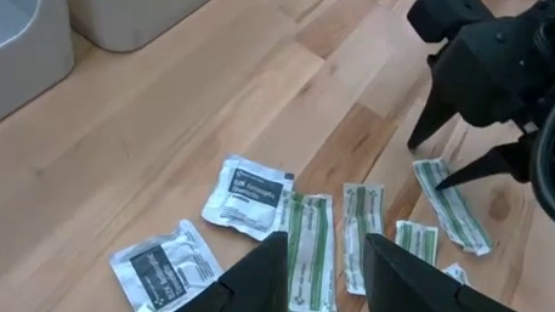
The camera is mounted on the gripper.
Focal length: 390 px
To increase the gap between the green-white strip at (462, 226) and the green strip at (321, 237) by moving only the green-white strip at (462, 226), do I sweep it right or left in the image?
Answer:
right
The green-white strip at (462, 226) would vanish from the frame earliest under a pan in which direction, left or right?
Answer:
left
